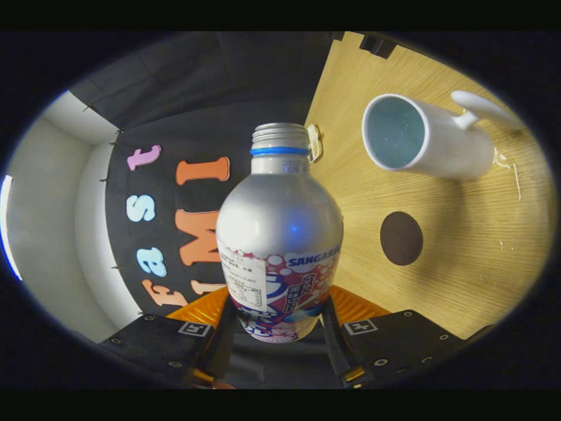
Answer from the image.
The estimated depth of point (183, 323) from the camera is 6.8 cm.
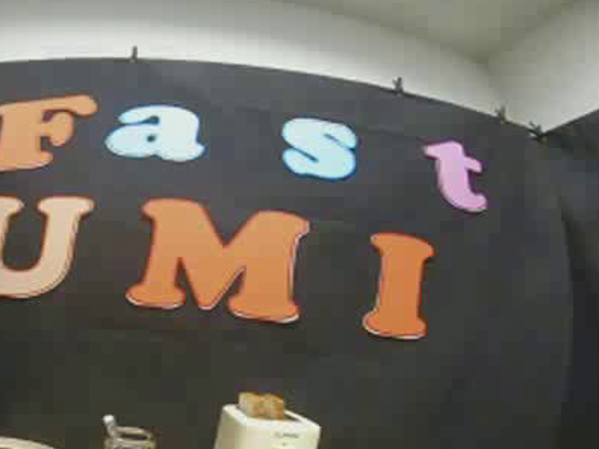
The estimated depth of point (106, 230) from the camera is 92.9 cm.
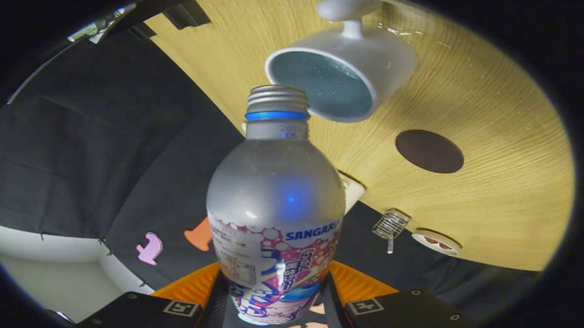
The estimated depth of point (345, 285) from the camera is 9.1 cm.
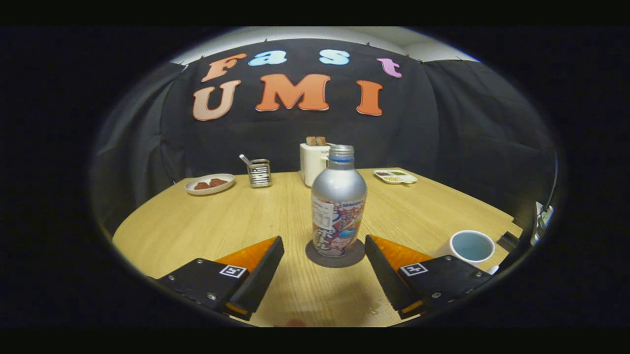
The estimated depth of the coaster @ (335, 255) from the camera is 21.3 cm.
